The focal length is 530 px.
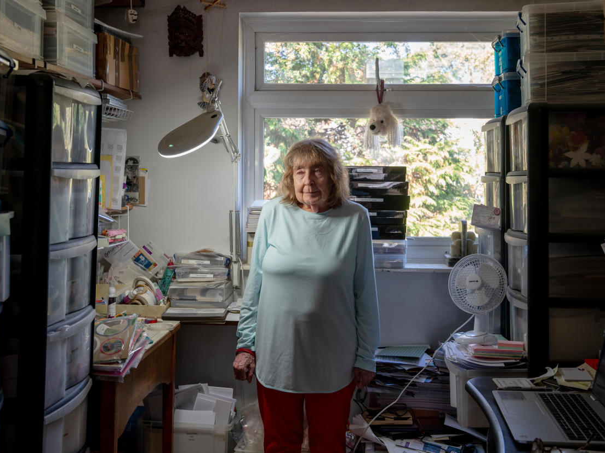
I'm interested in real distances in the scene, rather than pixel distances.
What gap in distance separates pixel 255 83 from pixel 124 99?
66 cm

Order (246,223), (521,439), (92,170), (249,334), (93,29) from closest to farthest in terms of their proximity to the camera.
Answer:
1. (521,439)
2. (92,170)
3. (249,334)
4. (93,29)
5. (246,223)

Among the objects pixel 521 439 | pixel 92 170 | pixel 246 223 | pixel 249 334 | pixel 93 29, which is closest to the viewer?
pixel 521 439

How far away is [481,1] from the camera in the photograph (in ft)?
8.32

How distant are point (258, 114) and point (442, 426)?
174 cm

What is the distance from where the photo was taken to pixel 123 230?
2.47 metres

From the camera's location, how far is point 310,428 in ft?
5.78

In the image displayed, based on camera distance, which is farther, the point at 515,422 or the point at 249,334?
the point at 249,334

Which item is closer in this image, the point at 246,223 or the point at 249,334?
the point at 249,334

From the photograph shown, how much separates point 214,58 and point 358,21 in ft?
2.48

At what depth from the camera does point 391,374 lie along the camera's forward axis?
233 centimetres

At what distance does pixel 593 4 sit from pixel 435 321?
1.52 m

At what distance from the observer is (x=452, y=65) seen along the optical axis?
2.70 meters

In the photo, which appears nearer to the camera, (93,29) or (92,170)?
(92,170)

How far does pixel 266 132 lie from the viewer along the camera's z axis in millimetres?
2765

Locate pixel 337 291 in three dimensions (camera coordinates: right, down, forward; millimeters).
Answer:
(113, 213, 1716)

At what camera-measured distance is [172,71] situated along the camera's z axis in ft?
8.53

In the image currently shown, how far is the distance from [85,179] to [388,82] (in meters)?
1.73

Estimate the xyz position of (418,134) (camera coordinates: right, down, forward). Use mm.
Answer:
(601, -477, 2721)

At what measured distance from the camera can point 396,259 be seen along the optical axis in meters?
2.50

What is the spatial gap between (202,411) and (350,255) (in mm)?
1050

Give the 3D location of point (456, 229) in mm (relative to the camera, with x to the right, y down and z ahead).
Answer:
(804, 16, 2747)

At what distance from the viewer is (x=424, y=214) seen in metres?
2.74
